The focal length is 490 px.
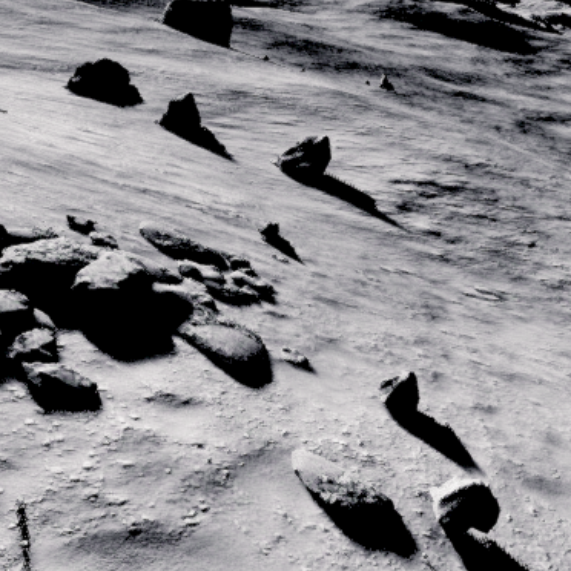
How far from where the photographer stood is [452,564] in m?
4.59

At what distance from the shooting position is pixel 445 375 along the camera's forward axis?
31.8 ft

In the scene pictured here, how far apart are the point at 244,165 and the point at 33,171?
1451 centimetres

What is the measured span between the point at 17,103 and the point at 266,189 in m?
14.2

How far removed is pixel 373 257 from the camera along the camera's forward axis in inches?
692

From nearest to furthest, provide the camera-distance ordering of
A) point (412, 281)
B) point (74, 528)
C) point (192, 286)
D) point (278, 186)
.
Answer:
1. point (74, 528)
2. point (192, 286)
3. point (412, 281)
4. point (278, 186)

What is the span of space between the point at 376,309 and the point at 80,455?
30.4 feet

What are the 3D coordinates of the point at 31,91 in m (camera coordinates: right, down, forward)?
(-16.63, -12.47, 32.78)

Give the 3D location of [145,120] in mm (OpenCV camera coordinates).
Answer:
(-8679, -9922, 30921)

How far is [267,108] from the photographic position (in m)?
43.7

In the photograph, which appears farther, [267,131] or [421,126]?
[421,126]

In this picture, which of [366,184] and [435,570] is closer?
[435,570]

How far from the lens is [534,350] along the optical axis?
13.7 metres

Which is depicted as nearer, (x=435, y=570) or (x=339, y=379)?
(x=435, y=570)

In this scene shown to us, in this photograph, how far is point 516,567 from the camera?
16.3 ft

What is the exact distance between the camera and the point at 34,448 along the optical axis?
12.8 ft

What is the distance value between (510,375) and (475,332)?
2.60m

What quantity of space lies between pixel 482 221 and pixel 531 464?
22.4m

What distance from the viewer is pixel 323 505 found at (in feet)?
15.1

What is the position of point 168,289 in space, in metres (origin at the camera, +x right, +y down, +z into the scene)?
(-1.86, 0.08, 7.64)

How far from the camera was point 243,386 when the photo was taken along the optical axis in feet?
20.7

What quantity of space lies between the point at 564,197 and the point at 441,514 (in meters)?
39.7

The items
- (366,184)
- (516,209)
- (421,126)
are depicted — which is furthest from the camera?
(421,126)
